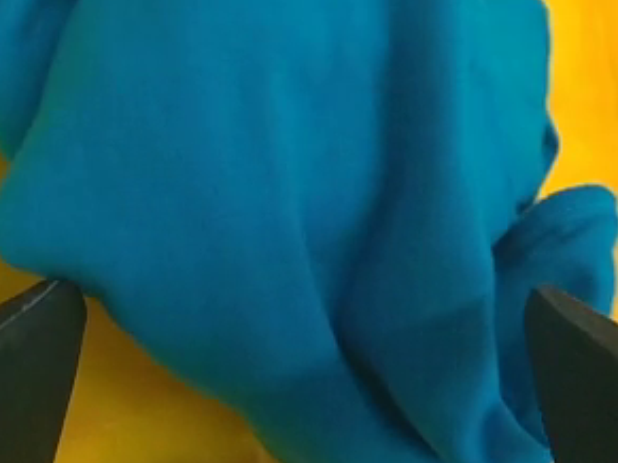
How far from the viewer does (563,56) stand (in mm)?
305

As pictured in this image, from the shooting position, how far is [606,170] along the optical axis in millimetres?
310

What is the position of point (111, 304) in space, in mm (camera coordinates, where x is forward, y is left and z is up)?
(146, 34, -13)

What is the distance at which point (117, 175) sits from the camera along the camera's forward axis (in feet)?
0.459

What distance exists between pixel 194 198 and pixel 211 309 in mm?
20

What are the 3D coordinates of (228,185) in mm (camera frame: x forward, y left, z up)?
(140, 14, 8)

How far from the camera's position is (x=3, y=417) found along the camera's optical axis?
0.115m

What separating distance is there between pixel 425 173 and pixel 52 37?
7.8cm

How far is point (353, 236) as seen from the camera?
154 mm

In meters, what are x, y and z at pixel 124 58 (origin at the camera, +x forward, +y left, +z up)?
(0.140, 0.031, 0.029)

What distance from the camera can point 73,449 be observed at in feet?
0.637

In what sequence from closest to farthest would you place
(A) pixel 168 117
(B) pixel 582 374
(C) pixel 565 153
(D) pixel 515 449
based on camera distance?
(B) pixel 582 374 → (A) pixel 168 117 → (D) pixel 515 449 → (C) pixel 565 153

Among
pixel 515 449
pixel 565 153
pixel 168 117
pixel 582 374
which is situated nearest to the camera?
pixel 582 374

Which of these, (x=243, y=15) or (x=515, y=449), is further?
(x=515, y=449)

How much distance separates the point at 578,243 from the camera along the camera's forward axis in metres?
0.192

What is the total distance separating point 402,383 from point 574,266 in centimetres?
5.6

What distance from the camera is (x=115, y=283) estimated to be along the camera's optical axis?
0.143m

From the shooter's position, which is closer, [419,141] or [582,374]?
[582,374]

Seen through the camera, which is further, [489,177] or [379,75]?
[489,177]

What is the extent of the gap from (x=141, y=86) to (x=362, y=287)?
0.178 ft

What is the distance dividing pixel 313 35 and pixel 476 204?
43 mm

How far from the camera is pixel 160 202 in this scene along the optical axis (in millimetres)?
140
